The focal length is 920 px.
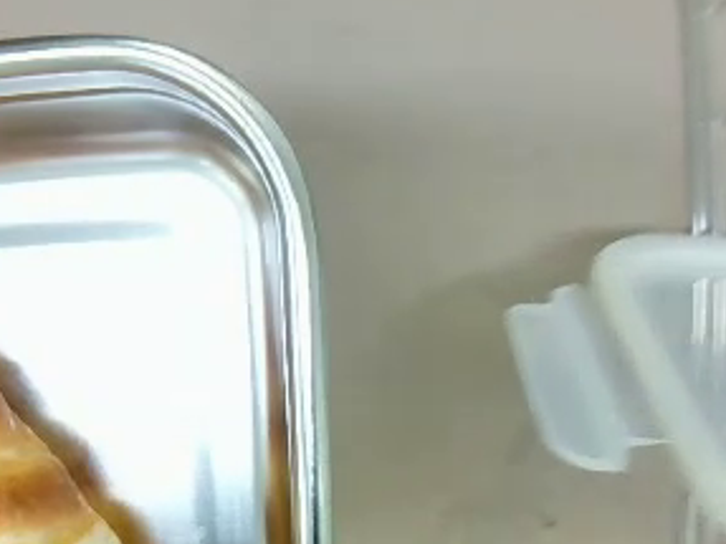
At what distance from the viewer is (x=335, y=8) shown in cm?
29.1

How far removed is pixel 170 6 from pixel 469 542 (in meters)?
0.204

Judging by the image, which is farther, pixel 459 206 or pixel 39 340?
pixel 459 206

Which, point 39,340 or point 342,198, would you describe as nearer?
point 39,340

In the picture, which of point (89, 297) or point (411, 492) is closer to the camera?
point (89, 297)

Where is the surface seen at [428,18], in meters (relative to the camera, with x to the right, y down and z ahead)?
(0.022, -0.083, 0.293)

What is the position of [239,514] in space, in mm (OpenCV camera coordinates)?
(-25, 49, 179)

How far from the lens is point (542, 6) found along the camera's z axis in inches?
11.59

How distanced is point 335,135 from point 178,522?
151mm

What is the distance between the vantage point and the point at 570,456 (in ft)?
0.569

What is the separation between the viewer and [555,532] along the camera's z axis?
302 millimetres

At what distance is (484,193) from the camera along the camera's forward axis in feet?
0.970

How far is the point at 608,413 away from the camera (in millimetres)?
183

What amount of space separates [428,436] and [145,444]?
140 mm

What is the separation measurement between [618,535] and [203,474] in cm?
18.2

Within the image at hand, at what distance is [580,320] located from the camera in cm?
21.9

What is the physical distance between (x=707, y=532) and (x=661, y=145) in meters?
0.135

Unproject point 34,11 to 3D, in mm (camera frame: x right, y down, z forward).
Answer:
(-107, -89, 286)

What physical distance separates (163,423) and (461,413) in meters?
0.143

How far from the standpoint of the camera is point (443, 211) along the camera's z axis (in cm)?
29.5

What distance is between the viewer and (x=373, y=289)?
29.5cm
